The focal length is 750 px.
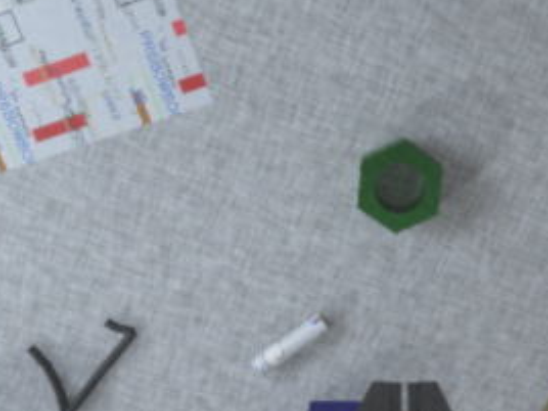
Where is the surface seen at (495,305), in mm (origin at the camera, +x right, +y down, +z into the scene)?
(114, 51, 372)

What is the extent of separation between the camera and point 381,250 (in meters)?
0.375

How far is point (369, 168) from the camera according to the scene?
348 mm

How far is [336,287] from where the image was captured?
382 mm

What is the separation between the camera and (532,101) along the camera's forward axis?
351mm

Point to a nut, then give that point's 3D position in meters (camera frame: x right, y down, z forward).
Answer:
(403, 211), at (0.062, 0.003, 0.354)

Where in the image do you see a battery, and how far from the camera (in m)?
(291,344), 0.381 m

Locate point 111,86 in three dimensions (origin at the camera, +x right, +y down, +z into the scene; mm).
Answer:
(-75, -55, 379)

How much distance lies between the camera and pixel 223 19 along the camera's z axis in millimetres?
365

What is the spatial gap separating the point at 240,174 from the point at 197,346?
0.309ft

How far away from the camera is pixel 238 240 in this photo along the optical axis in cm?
38.5

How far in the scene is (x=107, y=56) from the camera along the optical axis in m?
0.376

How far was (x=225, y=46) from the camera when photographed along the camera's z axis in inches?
14.46
